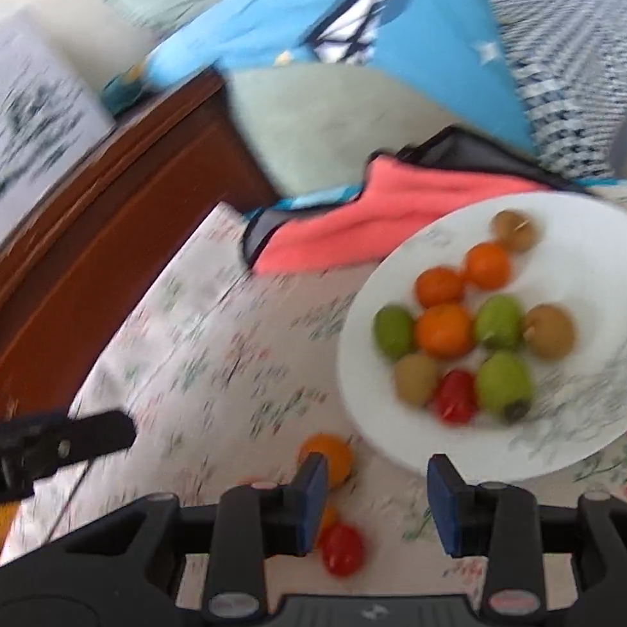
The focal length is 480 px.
With only a small cloth at hand, which would be easier to cover completely, the white plate at pixel (595, 261) or the small red tomato at pixel (452, 406)?
A. the white plate
B. the small red tomato
Answer: B.
Suppose the picture is shown in a mirror. Does the white plate at pixel (595, 261) then appear on the right?
A. no
B. yes
Answer: A.
The white plate at pixel (595, 261) would fall on which page of a book spread, left or right, if the image is printed mirrored?
A. left
B. right
Answer: A.
If someone claimed the small red tomato at pixel (452, 406) is smaller than the white plate at pixel (595, 261), would they be in error?
A. yes
B. no
Answer: B.
